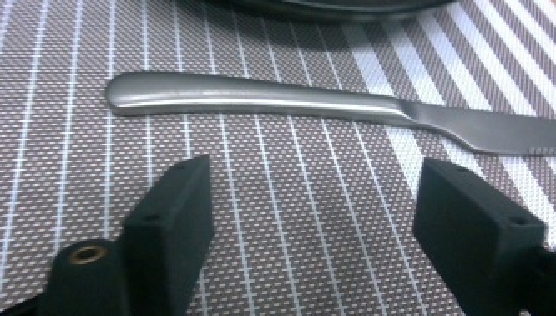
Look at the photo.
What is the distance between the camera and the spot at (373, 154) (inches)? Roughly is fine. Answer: Around 5 inches.
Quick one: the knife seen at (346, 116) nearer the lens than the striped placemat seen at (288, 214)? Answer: No.
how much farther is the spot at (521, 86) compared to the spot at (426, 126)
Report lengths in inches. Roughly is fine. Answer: Around 1 inch.
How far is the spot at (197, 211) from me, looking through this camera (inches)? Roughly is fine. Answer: Around 3 inches.
